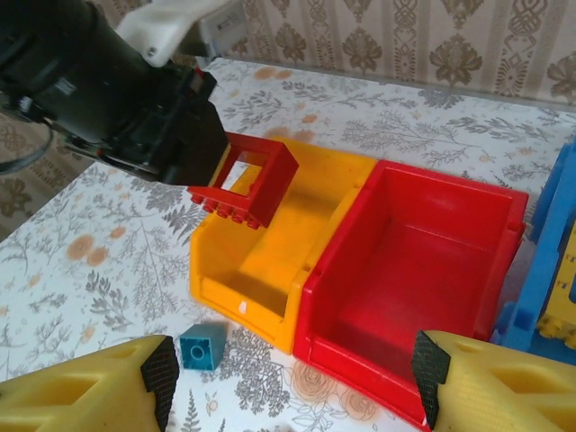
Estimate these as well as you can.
The z-distance from the camera to the red bin at (406, 270) is 326 millimetres.
Looking at the spot at pixel (538, 123) and the spot at pixel (196, 69), the camera sits closer to the spot at pixel (196, 69).
The spot at pixel (533, 221) has a depth from the camera of 288 millimetres.
The spot at pixel (401, 346) appears at a camera distance of 288 millimetres.
Of the spot at pixel (560, 337) and the spot at pixel (541, 187), the one with the larger depth is the spot at pixel (541, 187).
